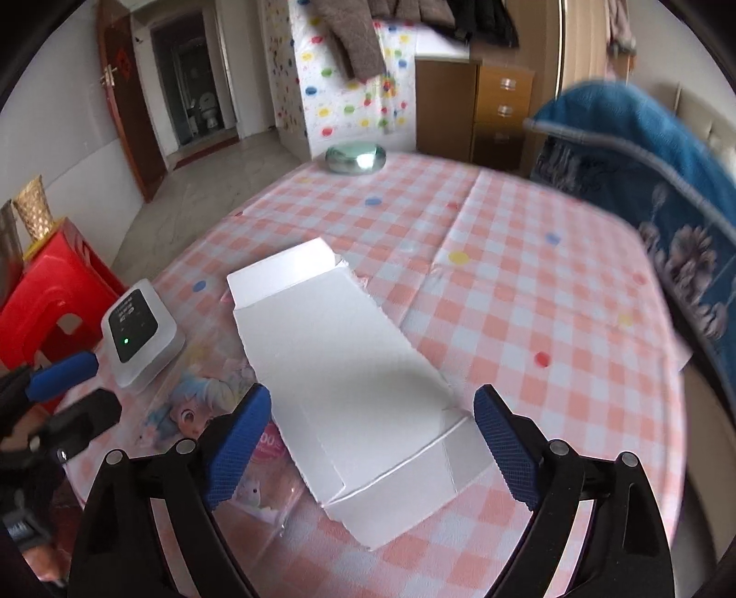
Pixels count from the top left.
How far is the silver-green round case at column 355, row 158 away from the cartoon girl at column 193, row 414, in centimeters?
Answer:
27.6
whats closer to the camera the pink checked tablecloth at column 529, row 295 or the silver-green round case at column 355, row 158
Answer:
pink checked tablecloth
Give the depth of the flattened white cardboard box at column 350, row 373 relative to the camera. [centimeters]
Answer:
13.5
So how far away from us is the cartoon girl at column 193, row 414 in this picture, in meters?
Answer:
0.119
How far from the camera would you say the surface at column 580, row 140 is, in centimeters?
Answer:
26.1
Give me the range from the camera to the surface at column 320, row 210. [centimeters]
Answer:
23.6
